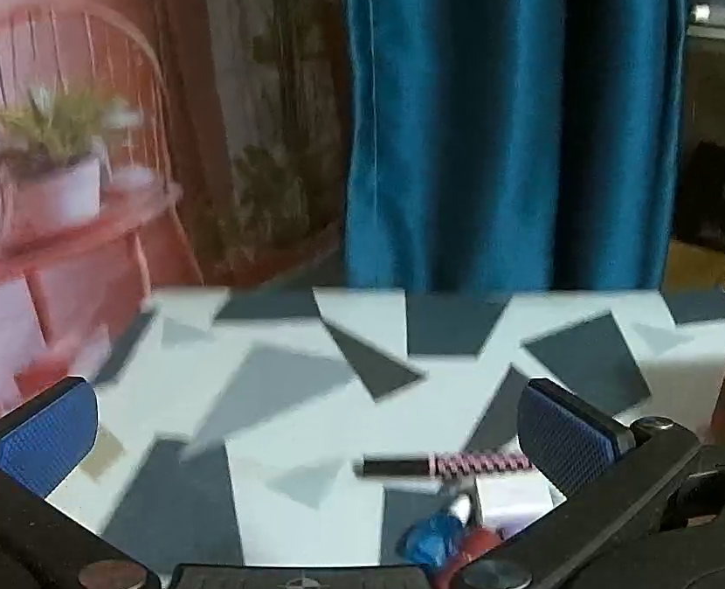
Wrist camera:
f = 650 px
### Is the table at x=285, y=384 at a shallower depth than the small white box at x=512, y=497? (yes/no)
no

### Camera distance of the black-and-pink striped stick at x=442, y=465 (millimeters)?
Close to 454 mm.

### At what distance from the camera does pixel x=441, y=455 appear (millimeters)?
Maybe 460 mm.

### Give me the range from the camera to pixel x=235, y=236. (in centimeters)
123.2 cm from the camera.

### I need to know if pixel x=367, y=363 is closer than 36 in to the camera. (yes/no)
yes

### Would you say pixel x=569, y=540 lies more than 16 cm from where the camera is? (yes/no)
no

